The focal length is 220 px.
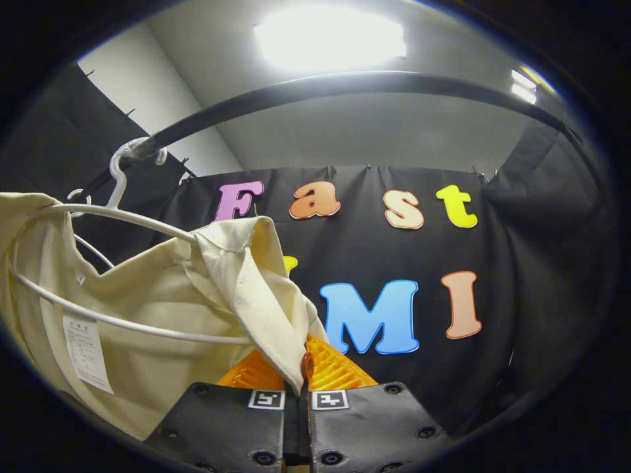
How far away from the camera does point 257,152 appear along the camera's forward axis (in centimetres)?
206.8

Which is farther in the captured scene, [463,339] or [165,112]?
[165,112]

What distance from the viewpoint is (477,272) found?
0.64m

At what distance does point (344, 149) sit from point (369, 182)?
4.024 feet

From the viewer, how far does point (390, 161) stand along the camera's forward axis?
200.8cm

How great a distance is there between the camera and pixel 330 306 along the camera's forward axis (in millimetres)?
669

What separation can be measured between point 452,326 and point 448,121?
1866mm

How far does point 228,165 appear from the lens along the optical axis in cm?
202.5

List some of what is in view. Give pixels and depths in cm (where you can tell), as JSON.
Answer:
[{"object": "hanger", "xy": [114, 210]}, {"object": "black rail", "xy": [334, 89], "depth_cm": 8.8}]

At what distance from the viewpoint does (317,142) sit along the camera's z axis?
1.88 meters

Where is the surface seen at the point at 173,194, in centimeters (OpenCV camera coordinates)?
(-81.0, -28.2, 100.1)

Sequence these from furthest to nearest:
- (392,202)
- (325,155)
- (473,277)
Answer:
1. (325,155)
2. (392,202)
3. (473,277)

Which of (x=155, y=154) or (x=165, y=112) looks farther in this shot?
(x=165, y=112)

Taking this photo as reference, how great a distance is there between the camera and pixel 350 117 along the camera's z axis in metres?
1.56

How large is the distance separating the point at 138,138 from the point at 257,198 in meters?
0.84

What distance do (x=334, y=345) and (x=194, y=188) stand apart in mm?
1127

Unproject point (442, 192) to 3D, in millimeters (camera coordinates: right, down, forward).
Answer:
(603, -235, 857)

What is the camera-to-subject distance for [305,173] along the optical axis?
39.51 inches
